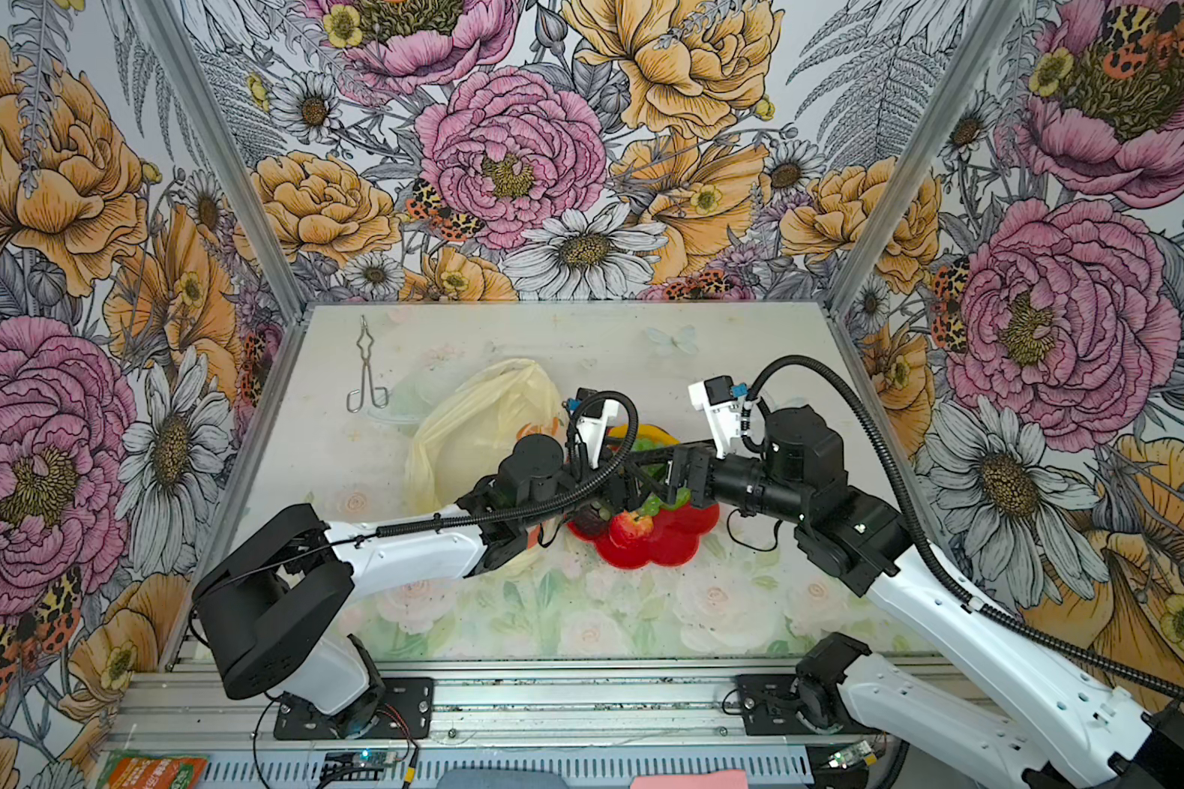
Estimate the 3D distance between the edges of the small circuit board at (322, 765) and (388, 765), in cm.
9.9
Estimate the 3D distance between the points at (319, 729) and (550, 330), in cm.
78.9
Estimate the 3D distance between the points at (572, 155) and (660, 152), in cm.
15.5
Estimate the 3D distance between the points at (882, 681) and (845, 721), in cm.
8.0
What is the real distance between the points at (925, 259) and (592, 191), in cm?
60.1
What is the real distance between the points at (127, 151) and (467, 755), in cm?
91.9
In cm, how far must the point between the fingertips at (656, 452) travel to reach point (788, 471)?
21.2
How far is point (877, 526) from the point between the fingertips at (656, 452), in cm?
27.8
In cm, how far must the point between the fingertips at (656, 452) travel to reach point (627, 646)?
29.0
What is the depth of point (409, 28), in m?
0.857
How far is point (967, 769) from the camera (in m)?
0.522
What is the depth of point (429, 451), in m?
0.909
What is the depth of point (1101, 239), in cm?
68.9
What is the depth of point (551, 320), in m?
1.228
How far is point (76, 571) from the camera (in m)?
0.689
